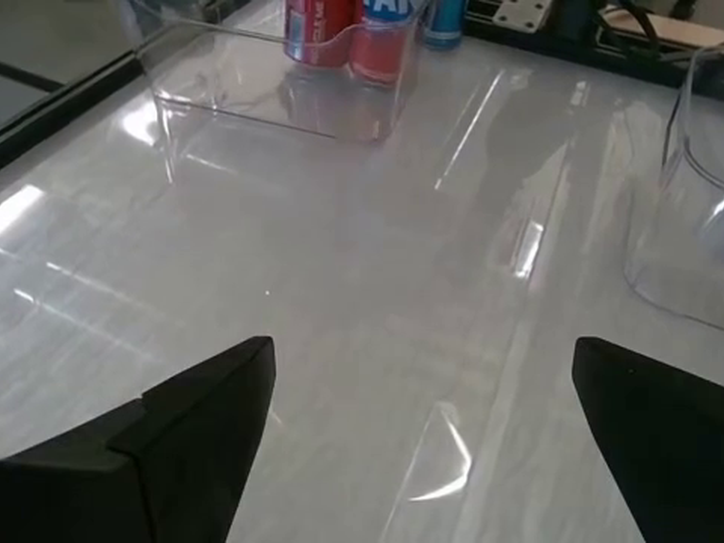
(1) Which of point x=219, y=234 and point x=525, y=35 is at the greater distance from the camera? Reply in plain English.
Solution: Point x=525, y=35 is deeper.
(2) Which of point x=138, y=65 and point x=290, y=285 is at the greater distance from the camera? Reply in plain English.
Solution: Point x=138, y=65 is deeper.
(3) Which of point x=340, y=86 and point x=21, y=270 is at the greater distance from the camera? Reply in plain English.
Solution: Point x=340, y=86 is deeper.
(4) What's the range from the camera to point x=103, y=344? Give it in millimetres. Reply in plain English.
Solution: Maybe 297 mm.
